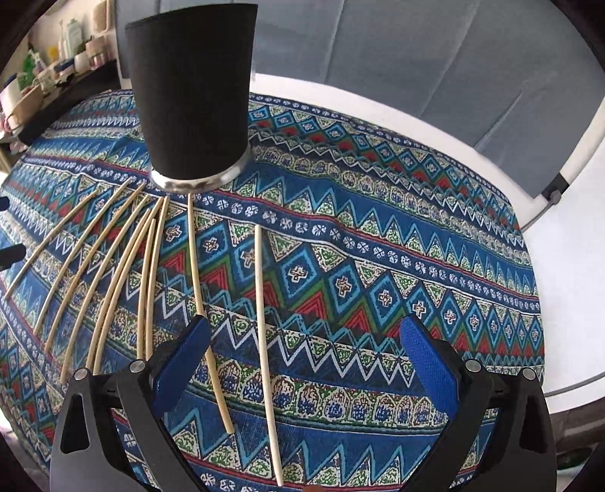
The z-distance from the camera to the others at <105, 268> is 145 mm.
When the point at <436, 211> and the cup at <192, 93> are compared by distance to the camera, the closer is the cup at <192, 93>.
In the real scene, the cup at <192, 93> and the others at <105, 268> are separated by 155 mm, point to point.
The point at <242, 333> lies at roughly 145 mm from the camera.
